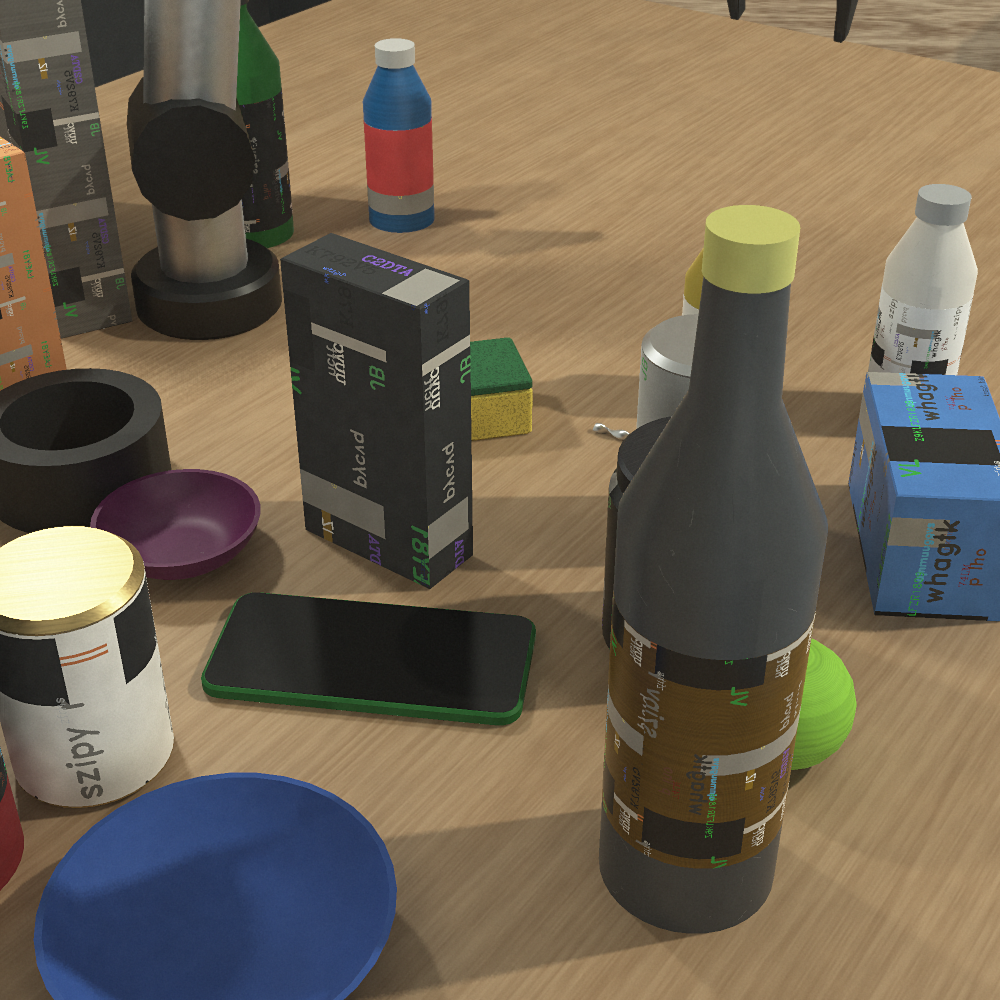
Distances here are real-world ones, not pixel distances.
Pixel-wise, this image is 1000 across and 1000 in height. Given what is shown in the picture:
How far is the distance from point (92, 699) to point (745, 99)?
99.9cm

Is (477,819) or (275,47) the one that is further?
(275,47)

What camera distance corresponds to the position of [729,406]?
497 millimetres

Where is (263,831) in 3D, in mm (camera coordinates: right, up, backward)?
(-103, -144, -646)

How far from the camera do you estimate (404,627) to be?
2.513ft

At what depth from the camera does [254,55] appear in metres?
1.076

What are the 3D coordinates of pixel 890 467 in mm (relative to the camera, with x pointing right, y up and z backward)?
(200, 17, -762)

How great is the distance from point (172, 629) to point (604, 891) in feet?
0.909

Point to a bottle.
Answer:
(713,607)

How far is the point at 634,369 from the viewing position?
999 mm

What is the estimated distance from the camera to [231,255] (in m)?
1.027

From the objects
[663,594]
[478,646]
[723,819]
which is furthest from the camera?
[478,646]

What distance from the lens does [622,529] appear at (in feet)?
1.754

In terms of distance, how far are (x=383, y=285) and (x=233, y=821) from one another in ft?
0.865

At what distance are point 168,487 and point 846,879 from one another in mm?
435

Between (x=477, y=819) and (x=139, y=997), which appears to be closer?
(x=139, y=997)

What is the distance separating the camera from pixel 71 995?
56.5 cm

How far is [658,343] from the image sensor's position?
778 mm
